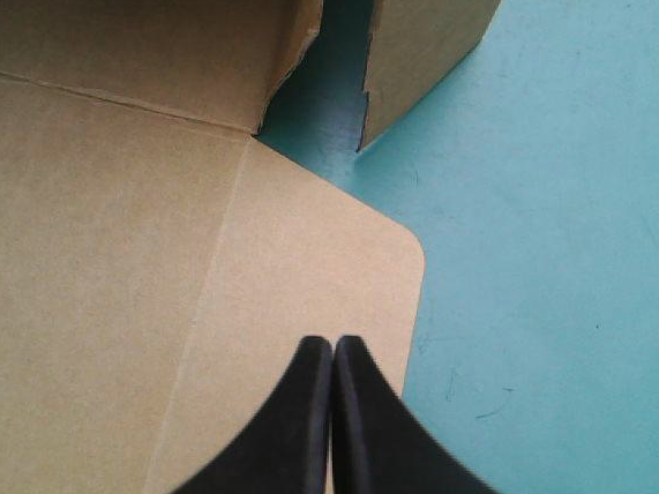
Input: If I'm looking through this camera, how far away is the surface at x=305, y=402? Tell me briefly.
Output: The depth is 9.1 cm.
Input: The surface at x=236, y=97 is how far from the camera? Tell me briefly.
Output: Depth: 29.0 cm.
Input: What's the distance to the surface at x=561, y=230 from the camera position? Tell me briefly.
Output: About 28.3 cm.
